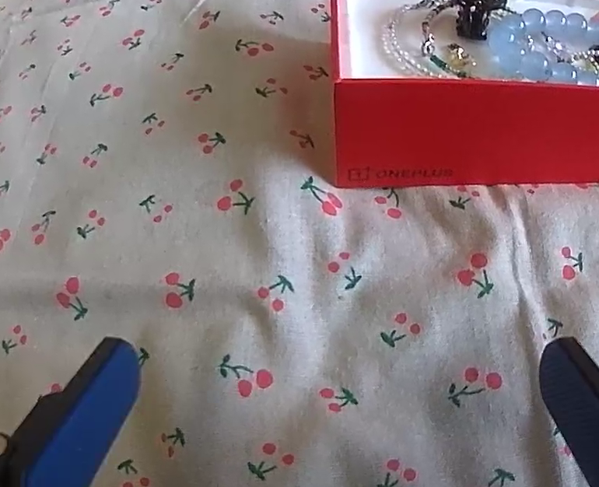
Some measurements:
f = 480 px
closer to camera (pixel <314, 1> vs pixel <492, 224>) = pixel <492, 224>
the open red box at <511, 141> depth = 16cm
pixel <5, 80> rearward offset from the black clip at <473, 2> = 8cm
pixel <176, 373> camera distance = 16cm
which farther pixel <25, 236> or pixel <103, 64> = pixel <103, 64>
